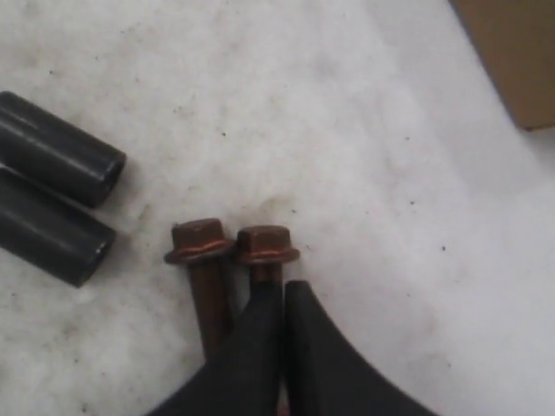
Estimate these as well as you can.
(1) What is the distance between the camera and the sleeves at 56,158, in centimetres?
Solution: 11.6 centimetres.
(2) What is the depth value of the bolts at 265,244, in centimetres?
Solution: 12.1 centimetres.
(3) Is the spot at pixel 457,97 more than 10 centimetres from where the picture was taken?
Solution: Yes.
(4) How far does the camera sit from the spot at pixel 434,189, in centimetres?
Solution: 15.4 centimetres.
